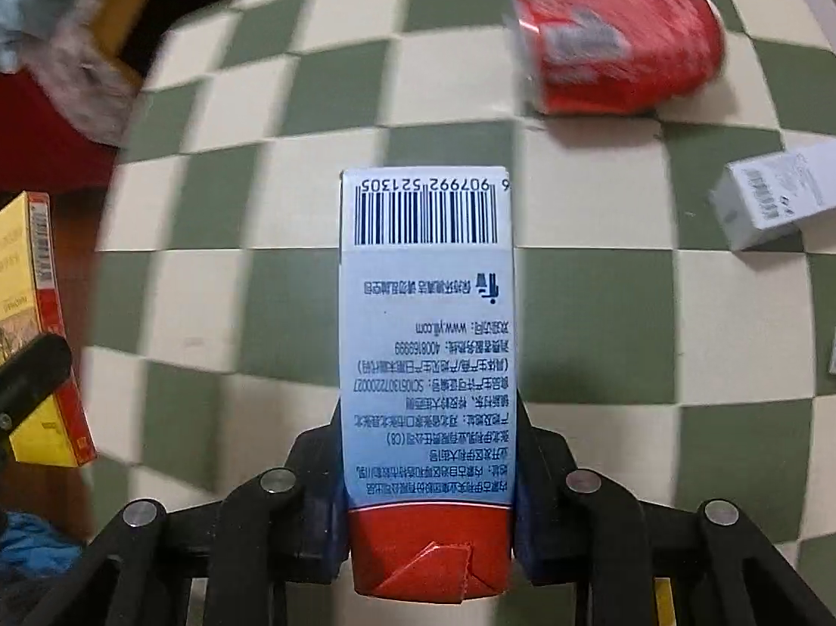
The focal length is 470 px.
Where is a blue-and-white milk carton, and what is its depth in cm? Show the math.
Pixel: (426, 305)
Edges: (339, 386), (517, 384)
Size in pixels = sqrt((517 - 339)^2 + (386 - 384)^2) = 178 px
True size ≈ 3.3 cm
Depth = focal length * true size / size in pixels = 470 * 3.3 / 178 = 8.7 cm
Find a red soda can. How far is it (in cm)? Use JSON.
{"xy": [623, 51], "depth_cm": 18.4}
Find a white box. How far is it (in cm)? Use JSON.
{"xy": [804, 195], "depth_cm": 16.1}
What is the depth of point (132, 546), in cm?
5.4
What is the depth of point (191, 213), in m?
0.285
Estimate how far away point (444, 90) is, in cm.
26.0
